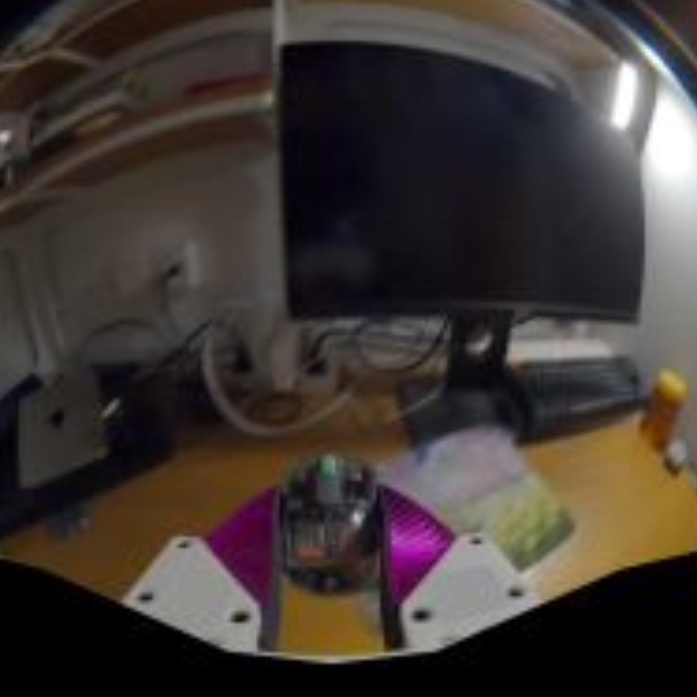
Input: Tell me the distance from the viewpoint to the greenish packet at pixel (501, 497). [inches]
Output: 12.9 in.
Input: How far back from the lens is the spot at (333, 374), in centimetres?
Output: 54.6 cm.
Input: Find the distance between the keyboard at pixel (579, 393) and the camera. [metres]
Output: 0.424 m.
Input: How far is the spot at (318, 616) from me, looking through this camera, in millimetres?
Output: 212 mm.
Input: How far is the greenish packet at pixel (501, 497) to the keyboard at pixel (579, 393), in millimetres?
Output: 240 mm.
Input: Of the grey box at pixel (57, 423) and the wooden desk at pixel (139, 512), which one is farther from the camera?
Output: The grey box.
